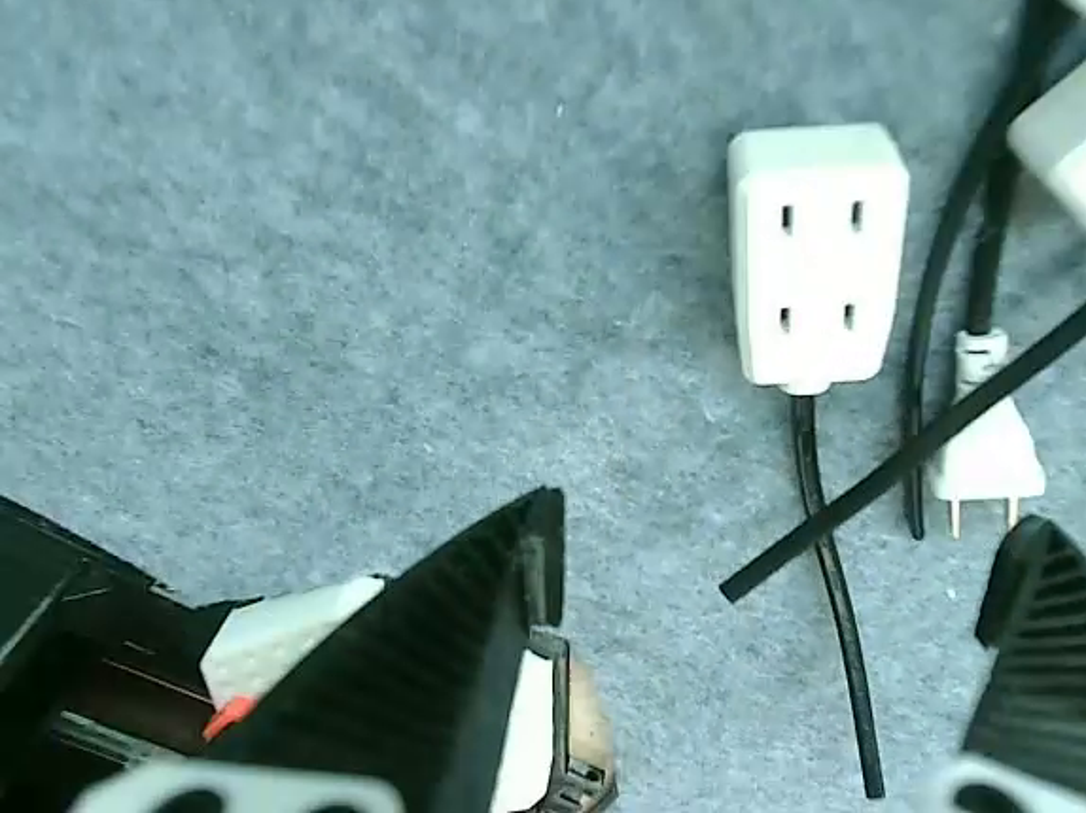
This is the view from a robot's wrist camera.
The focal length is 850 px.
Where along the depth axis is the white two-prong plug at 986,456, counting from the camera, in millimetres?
approximately 188 mm
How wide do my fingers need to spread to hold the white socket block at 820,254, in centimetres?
approximately 3.1 cm
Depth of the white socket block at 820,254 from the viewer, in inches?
approximately 6.1 in
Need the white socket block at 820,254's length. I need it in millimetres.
approximately 52 mm
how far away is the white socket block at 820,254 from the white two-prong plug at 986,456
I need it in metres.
approximately 0.068 m
